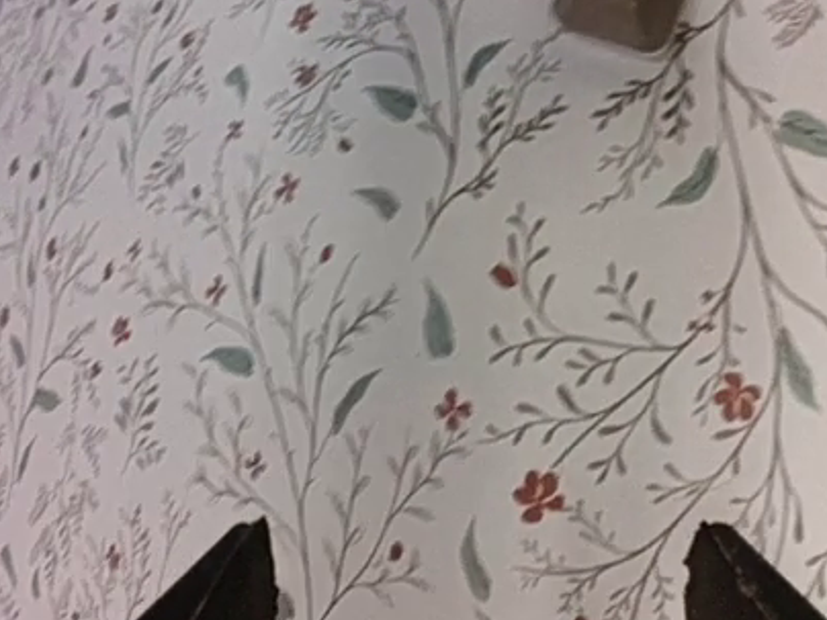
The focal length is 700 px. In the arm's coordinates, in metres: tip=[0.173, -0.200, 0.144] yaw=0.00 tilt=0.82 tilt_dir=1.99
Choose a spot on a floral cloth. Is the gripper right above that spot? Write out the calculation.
Floral cloth: pixel (328, 246)
Where the gripper would land: (652, 471)
Error right in the picture: about -0.137 m
Error up in the picture: about 0.092 m
Picture right, in the arm's axes = (cos(yaw), sin(yaw)) = (cos(0.00), sin(0.00)) = (1.000, 0.000)
Picture up, in the arm's axes = (-sin(yaw), cos(yaw)) = (0.000, 1.000)
Move = error right * picture right + error up * picture up = -0.137 * (1.000, 0.000) + 0.092 * (0.000, 1.000) = (-0.137, 0.092) m
Target = tip + move = (0.173, -0.200) + (-0.137, 0.092) = (0.036, -0.108) m
Length of the move = sqrt((-0.137)^2 + 0.092^2) = 0.165 m
Lined up (within 0.02 m)? 0.165 >= 0.02, so no
